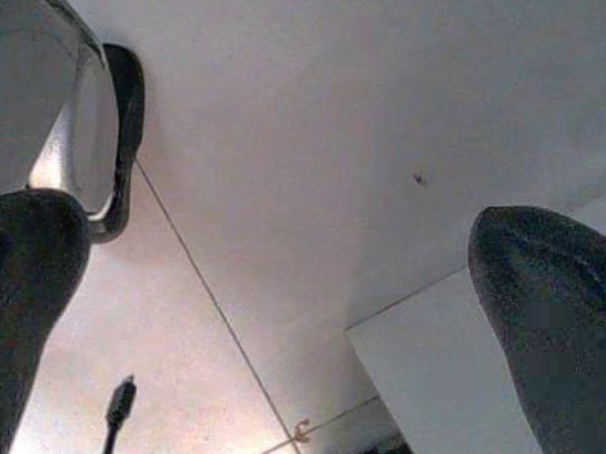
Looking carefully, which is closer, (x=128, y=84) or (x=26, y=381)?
(x=26, y=381)

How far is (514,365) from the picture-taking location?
0.10 meters

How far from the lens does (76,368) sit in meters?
0.65

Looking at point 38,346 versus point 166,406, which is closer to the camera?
point 38,346

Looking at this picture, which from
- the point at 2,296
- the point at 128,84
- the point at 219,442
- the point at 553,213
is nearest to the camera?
the point at 2,296

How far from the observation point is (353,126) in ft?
2.09

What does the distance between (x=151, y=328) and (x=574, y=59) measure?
52.0cm

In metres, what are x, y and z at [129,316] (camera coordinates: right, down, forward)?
(-0.184, 0.095, 0.646)

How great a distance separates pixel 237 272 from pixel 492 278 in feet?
1.85

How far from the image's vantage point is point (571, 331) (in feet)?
0.27

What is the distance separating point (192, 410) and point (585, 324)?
2.157ft

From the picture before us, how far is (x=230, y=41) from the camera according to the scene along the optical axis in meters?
0.58

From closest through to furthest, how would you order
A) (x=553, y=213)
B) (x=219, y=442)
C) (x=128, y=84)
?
(x=553, y=213), (x=128, y=84), (x=219, y=442)

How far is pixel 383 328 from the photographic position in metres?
0.67

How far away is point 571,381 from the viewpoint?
83 mm

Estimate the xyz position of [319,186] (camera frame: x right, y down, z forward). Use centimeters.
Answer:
(1.6, -4.4, 64.7)

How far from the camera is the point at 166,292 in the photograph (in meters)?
0.65

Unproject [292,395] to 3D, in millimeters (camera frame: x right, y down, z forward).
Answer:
(-14, 186, 705)

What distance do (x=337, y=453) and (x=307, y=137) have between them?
14.22 inches

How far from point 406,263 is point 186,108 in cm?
29.0

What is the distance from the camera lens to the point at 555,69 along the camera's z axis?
2.118ft

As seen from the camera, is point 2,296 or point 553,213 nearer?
point 2,296

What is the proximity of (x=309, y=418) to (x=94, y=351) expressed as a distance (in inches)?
9.80
